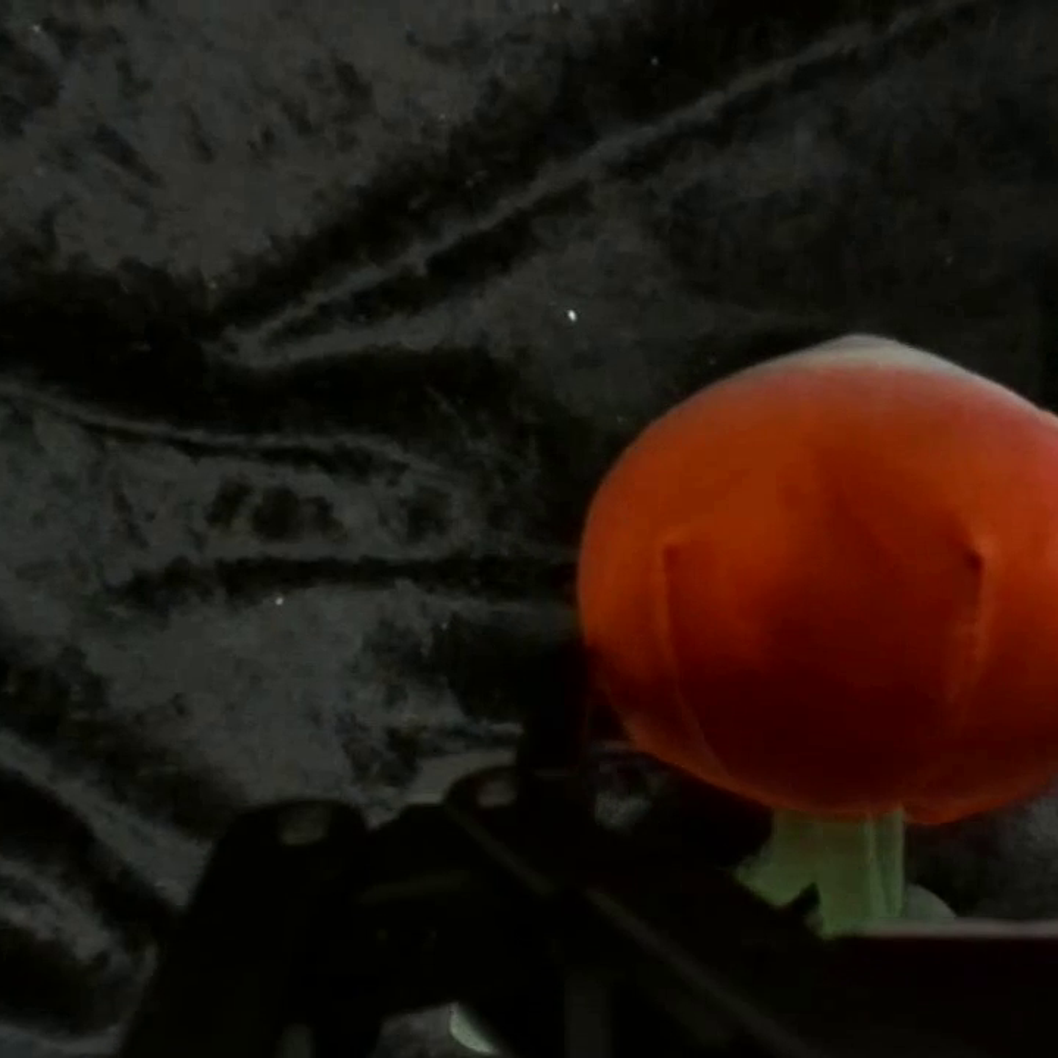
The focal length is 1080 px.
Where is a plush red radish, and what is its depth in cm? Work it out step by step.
Position in the image: (876, 589)
Opposite edges: (683, 771), (1045, 412)
Size in the image = √((1045 - 683)² + (771 - 412)²) = 510 px
Real size ≈ 6.8 cm
Depth = focal length × real size / size in the image = 1080 × 6.8 / 510 = 14.4 cm
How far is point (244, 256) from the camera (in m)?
0.186
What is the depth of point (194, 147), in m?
0.180
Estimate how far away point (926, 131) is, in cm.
17.7
